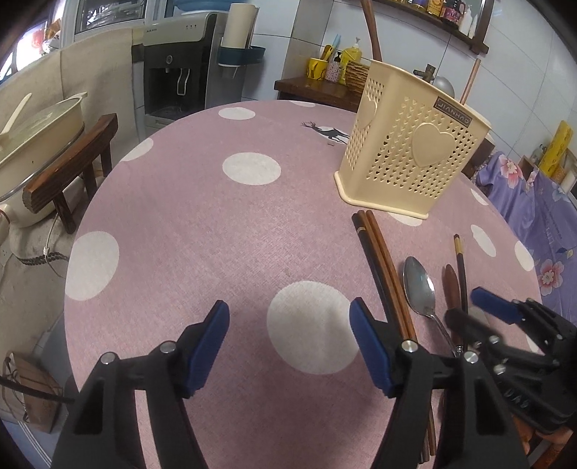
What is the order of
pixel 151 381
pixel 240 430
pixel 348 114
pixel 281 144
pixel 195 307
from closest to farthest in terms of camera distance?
pixel 151 381 < pixel 240 430 < pixel 195 307 < pixel 281 144 < pixel 348 114

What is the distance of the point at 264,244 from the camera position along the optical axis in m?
0.187

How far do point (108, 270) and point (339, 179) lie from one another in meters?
0.263

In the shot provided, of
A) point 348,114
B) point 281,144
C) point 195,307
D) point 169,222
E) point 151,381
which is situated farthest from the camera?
point 348,114

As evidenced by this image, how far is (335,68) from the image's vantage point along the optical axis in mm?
823

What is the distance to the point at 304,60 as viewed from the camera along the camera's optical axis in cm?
79.1

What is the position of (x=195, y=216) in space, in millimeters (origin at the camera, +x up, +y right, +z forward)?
(17, -84, 192)

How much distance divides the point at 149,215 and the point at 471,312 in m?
0.345

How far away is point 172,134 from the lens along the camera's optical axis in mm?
292

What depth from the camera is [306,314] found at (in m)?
0.152

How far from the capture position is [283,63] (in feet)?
2.246

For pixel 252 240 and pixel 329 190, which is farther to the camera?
pixel 329 190

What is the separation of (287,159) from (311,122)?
0.570 ft

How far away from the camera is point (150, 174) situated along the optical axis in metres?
0.220

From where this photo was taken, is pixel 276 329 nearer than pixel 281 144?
Yes

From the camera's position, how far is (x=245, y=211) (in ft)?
0.682

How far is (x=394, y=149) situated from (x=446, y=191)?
0.252 meters

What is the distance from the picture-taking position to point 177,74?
0.575 metres

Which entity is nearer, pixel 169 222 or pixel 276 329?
pixel 276 329

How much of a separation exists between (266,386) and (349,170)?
219mm

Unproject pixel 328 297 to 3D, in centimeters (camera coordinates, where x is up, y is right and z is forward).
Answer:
(-4.7, 3.0, 16.5)

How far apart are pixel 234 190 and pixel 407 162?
0.594ft

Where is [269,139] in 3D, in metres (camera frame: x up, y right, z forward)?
(0.144, -0.029, 0.319)
